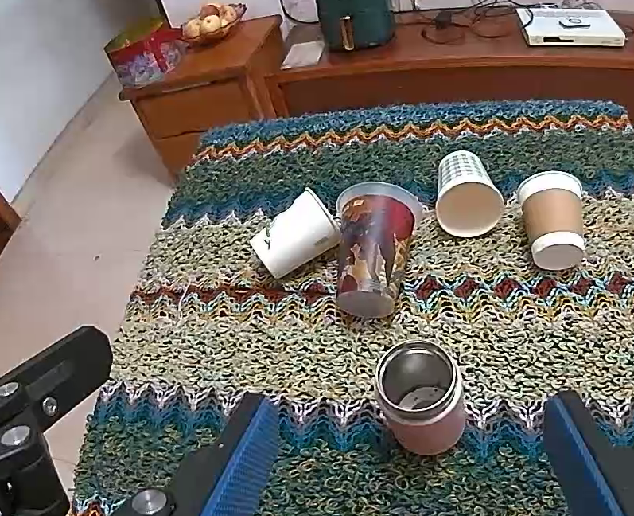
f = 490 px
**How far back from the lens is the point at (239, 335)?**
About 51.6 centimetres.

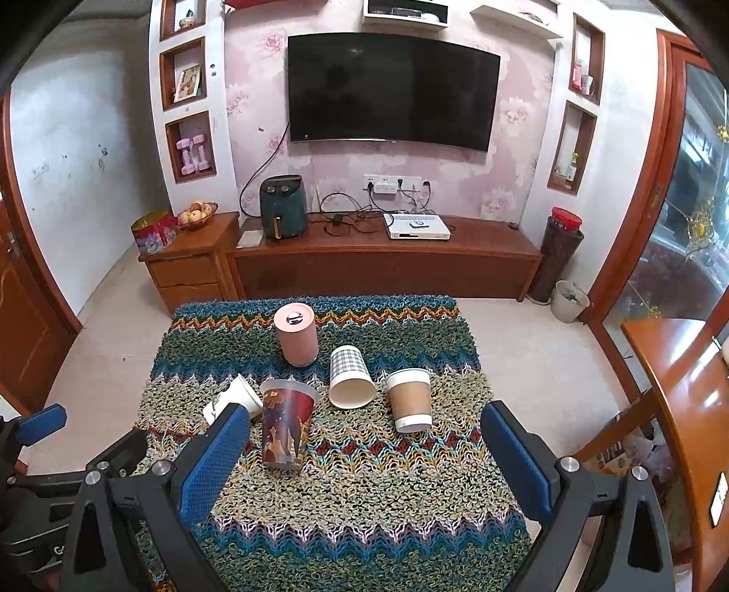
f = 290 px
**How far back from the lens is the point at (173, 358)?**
About 48.4 centimetres.

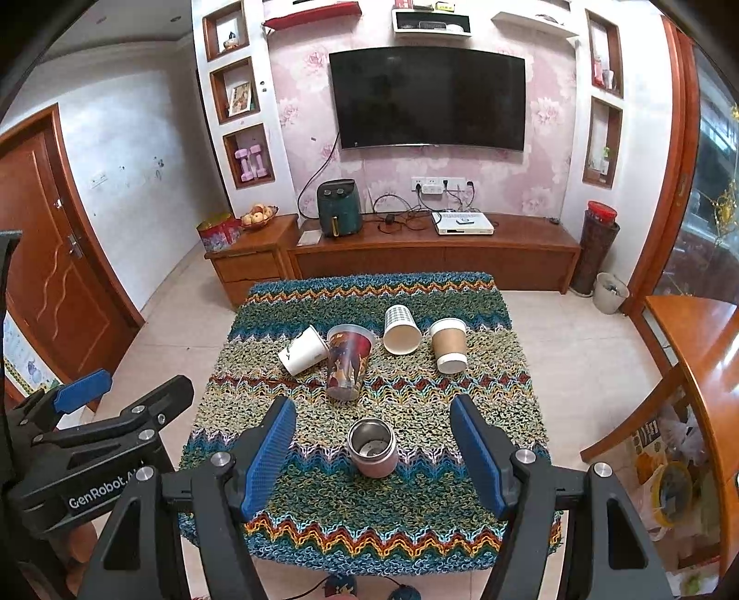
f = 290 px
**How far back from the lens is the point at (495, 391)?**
About 47.0 centimetres.

